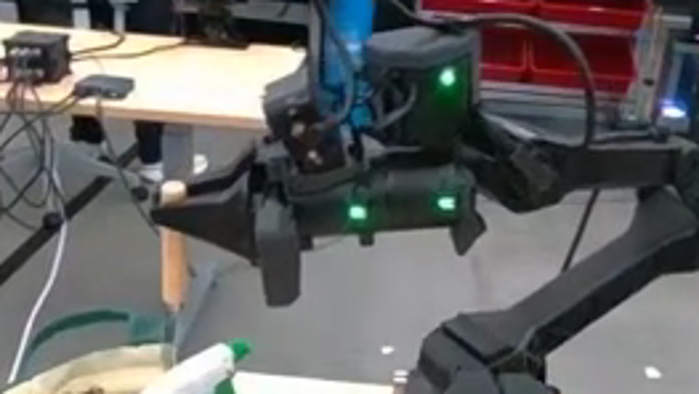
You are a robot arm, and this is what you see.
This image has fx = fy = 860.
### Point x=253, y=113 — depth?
2.00 metres.

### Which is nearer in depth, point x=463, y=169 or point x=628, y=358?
Point x=463, y=169.

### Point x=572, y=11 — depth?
4.42 metres.

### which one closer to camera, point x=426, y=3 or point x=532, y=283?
Point x=532, y=283.

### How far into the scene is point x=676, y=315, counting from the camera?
2.80 metres.

